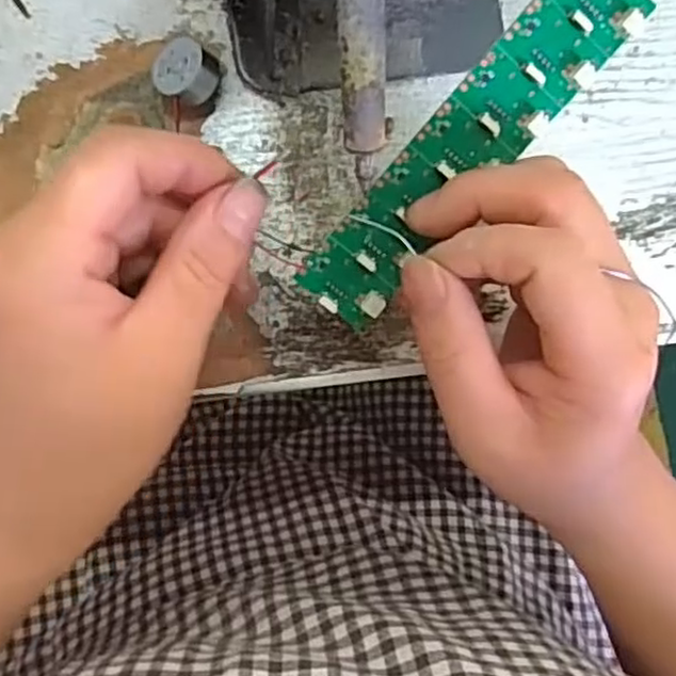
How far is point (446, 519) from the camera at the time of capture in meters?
0.454

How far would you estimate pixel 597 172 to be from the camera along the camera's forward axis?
0.296 meters

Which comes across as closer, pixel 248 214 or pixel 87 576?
pixel 248 214

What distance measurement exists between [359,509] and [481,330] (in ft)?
0.713

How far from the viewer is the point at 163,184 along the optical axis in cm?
19.0

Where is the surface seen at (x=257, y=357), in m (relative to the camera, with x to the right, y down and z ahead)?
(-0.031, 0.007, 0.283)

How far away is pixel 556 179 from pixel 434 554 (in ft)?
0.852

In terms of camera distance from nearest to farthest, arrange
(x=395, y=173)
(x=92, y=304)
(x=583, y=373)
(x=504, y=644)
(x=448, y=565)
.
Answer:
(x=92, y=304) → (x=583, y=373) → (x=395, y=173) → (x=504, y=644) → (x=448, y=565)

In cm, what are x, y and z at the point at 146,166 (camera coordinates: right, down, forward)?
(-4.9, -4.4, 18.4)

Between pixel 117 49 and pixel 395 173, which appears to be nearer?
pixel 395 173

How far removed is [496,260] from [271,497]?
0.263 metres

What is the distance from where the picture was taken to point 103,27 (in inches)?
11.18

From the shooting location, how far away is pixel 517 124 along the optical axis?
0.226 meters

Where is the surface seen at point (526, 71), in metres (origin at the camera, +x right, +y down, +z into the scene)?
(0.058, -0.082, 0.219)

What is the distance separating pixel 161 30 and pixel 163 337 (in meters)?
0.156

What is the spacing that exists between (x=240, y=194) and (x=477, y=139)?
0.079 metres

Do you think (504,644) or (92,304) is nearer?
(92,304)

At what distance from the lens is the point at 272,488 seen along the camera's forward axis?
43.4 cm

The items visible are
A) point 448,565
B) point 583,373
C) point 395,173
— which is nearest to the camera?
point 583,373

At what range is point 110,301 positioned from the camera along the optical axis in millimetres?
190

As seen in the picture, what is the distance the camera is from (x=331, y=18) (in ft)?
0.946

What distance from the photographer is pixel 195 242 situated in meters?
0.199

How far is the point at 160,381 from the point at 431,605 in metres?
0.168
